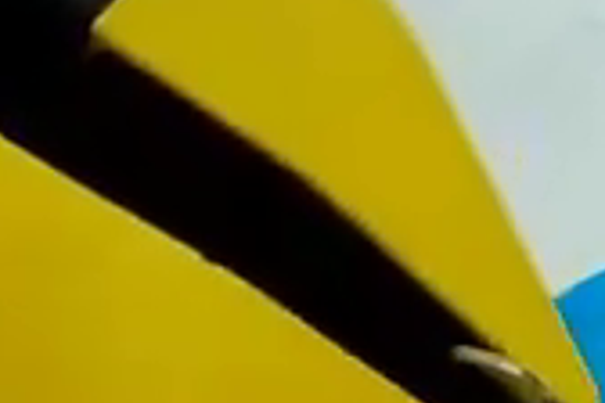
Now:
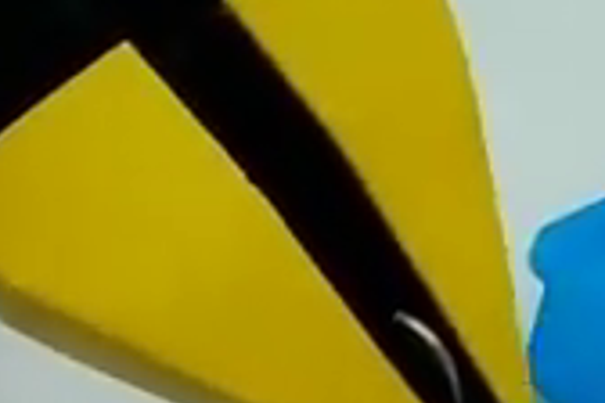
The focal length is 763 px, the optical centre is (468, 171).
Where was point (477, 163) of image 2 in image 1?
moved
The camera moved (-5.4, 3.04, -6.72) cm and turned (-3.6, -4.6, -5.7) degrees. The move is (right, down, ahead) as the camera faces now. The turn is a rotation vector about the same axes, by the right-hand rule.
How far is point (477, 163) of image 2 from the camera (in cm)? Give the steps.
In image 1: it moved, so can't triangulate
Depth by eye ≈ 6.7 cm
